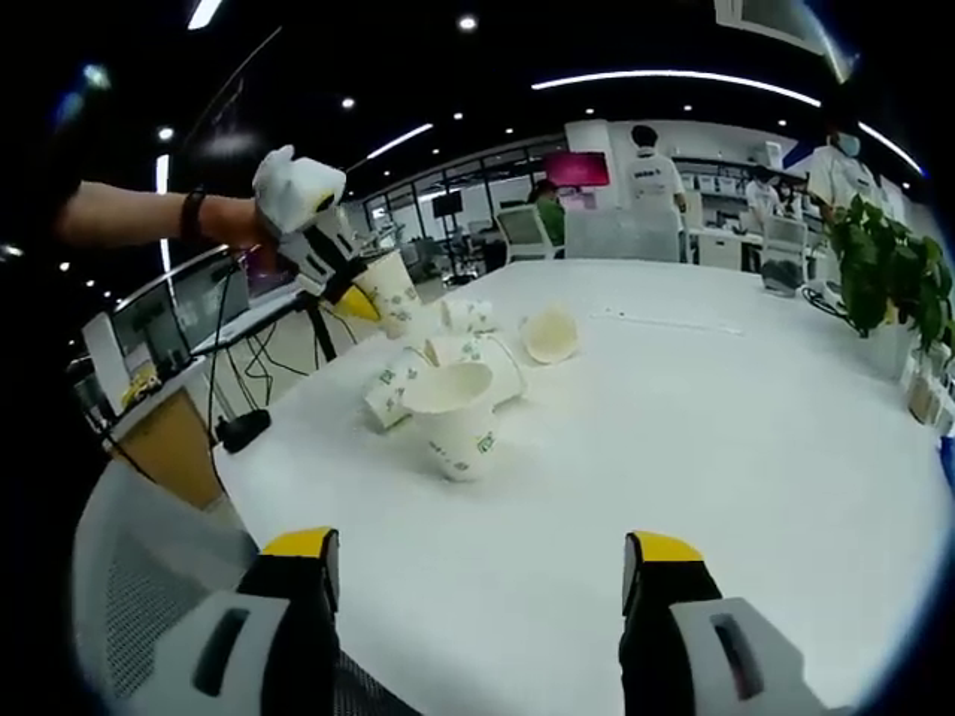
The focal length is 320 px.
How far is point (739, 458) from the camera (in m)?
0.205
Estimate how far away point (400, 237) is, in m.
5.104
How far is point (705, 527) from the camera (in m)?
0.167
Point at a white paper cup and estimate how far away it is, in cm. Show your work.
Location: (548, 334)
Endpoints: (527, 348), (575, 324)
Size in pixels = sqrt((575 - 527)**2 + (348 - 324)**2) = 54 px
Real size ~ 7.3 cm
Distance from the camera = focal length * real size / size in pixels = 320 * 7.3 / 54 = 43.3 cm
